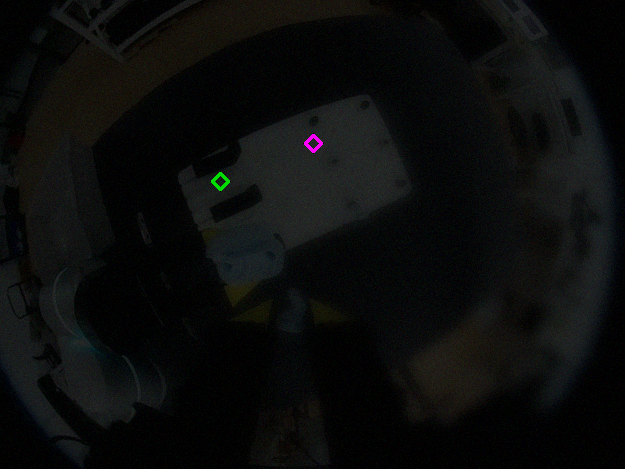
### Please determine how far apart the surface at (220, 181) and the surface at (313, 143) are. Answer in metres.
0.131 m

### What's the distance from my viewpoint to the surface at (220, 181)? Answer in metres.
0.250 m

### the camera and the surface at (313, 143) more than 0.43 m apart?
no

